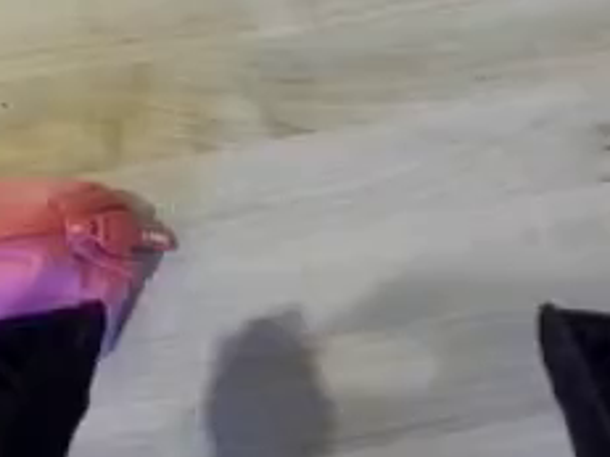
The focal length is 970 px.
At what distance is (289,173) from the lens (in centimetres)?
42.2

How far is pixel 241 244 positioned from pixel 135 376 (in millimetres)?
72

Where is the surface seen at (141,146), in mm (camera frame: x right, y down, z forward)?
(-72, -36, 426)

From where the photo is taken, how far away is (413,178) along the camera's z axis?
0.419 m

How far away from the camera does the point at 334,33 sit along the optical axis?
43.3 cm

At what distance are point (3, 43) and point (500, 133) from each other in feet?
0.737

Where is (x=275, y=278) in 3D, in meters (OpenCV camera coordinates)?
(-0.012, 0.022, 0.414)

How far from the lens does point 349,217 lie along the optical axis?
1.369ft

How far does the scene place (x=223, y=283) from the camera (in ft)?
1.357

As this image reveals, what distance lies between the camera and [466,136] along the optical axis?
0.422 metres

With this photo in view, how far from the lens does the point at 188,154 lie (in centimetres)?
42.4

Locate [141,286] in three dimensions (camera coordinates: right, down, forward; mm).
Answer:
(-68, 24, 399)

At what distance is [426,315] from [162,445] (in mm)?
123

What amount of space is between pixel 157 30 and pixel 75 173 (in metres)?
0.074

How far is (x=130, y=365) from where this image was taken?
409mm

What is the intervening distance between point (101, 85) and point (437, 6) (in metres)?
0.154

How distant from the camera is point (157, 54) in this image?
0.433 metres

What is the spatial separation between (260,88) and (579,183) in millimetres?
145
